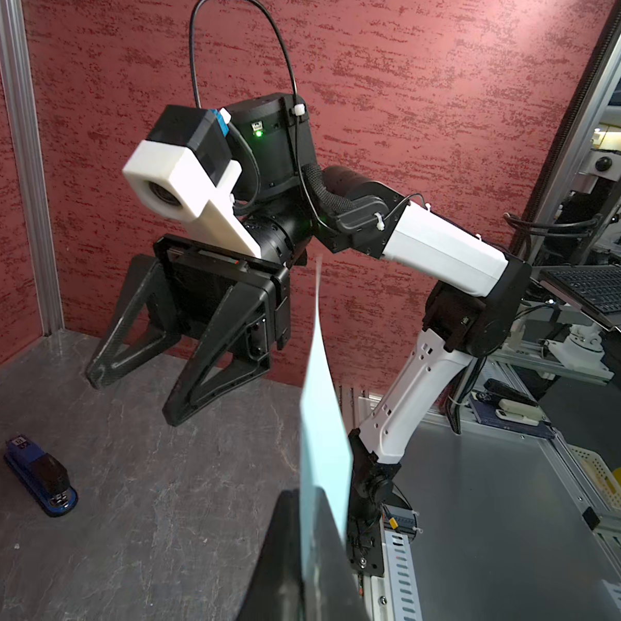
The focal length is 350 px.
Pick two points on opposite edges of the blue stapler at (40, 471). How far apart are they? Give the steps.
Actual size ≈ 14.9 cm
Edge pixels: (14, 437), (70, 510)
Size in pixels = √((70 - 14)² + (510 - 437)²) = 92 px
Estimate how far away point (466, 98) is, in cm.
62.3
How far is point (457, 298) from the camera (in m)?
0.441
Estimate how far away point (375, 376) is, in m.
0.878
